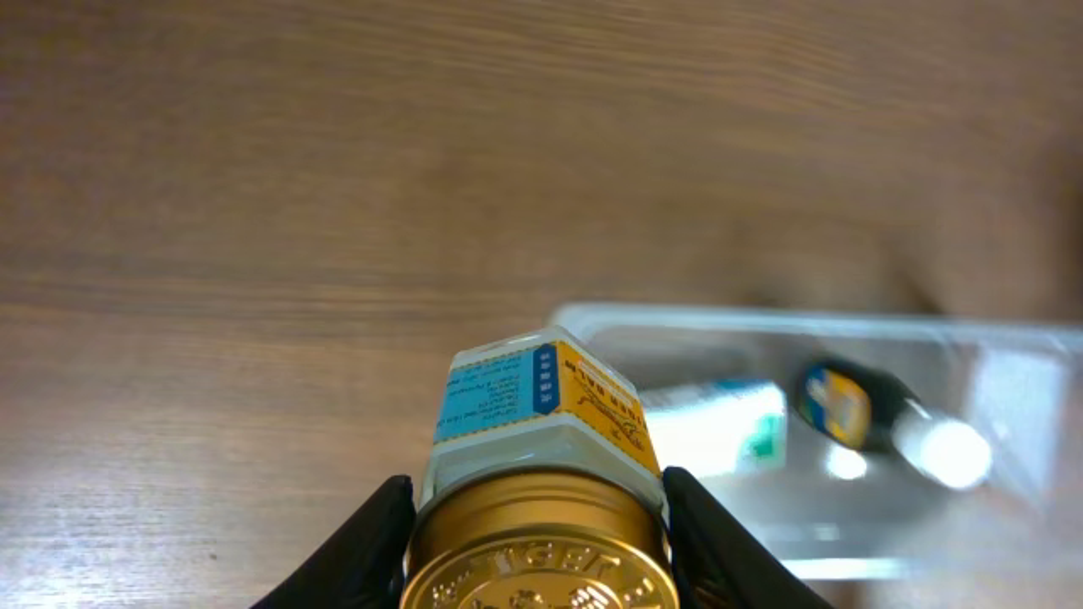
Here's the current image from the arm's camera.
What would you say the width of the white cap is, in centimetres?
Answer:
about 3.0 centimetres
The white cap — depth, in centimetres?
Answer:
about 26.4 centimetres
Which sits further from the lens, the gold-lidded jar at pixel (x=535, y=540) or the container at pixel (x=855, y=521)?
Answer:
the container
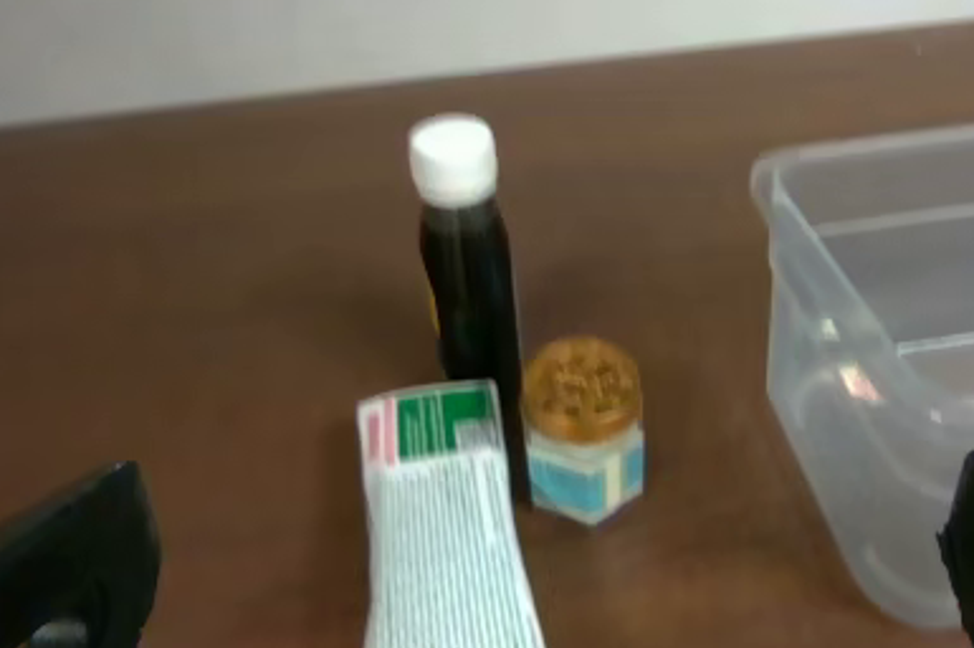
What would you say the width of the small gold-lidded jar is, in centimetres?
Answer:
about 3.5 centimetres
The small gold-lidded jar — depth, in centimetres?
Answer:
about 27.1 centimetres
